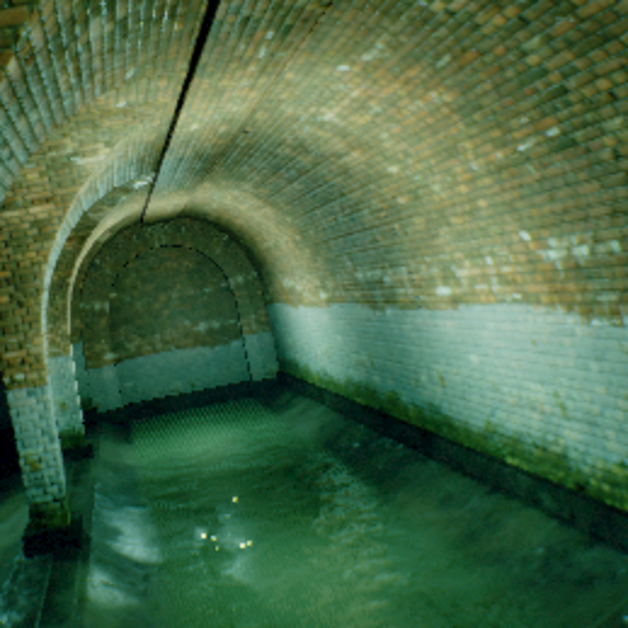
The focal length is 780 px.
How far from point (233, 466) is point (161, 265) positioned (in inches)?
279

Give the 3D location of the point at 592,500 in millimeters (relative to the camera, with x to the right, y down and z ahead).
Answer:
(2218, 1495, 7217)

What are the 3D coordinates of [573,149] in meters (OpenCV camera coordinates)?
(1.80, -1.21, 5.92)

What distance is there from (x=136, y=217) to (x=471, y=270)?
9995 mm

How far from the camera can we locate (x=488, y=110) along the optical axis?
6325 mm

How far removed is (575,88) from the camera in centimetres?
540

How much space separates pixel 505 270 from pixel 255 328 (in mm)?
11849

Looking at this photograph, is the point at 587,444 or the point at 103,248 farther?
the point at 103,248

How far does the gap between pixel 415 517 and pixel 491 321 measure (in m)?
2.37

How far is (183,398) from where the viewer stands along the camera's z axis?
18.9m

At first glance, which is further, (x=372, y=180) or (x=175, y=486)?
(x=175, y=486)

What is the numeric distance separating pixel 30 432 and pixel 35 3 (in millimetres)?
6465

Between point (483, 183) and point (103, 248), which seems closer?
point (483, 183)

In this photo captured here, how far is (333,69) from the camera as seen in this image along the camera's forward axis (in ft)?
22.2

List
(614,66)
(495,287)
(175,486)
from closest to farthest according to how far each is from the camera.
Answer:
(614,66) < (495,287) < (175,486)

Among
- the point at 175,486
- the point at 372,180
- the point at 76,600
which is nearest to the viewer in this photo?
the point at 76,600

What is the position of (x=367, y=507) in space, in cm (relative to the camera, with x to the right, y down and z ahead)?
(53, 223, 973)

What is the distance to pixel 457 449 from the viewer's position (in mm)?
9571

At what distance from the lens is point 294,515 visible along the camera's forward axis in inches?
406

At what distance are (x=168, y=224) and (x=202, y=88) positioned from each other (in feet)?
40.0

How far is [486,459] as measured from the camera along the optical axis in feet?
29.2

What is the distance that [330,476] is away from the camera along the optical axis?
11326mm

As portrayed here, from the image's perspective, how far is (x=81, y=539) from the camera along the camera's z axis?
28.4 feet
